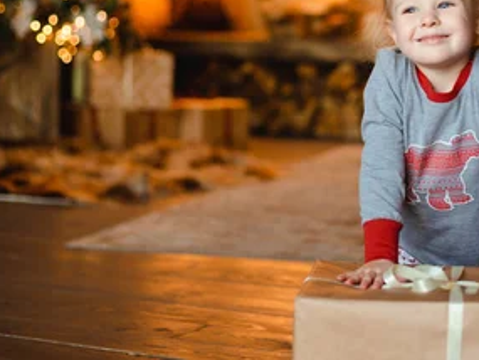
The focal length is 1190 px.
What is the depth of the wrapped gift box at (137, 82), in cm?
500.8
